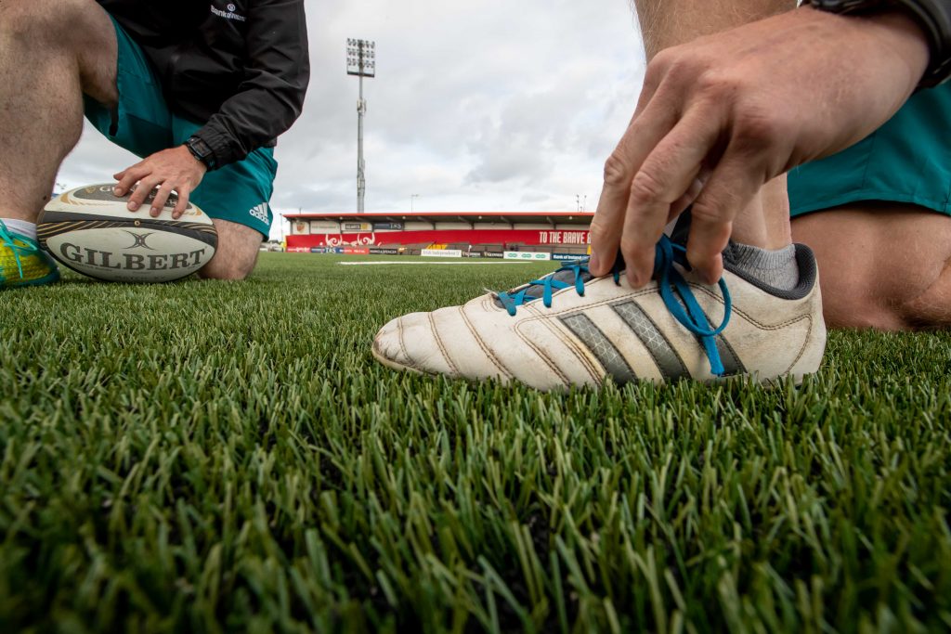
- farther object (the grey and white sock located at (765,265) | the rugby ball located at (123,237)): rugby ball
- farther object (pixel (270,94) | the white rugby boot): pixel (270,94)
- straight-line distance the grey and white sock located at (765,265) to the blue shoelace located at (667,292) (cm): 7
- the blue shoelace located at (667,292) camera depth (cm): 34
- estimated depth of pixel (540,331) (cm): 35
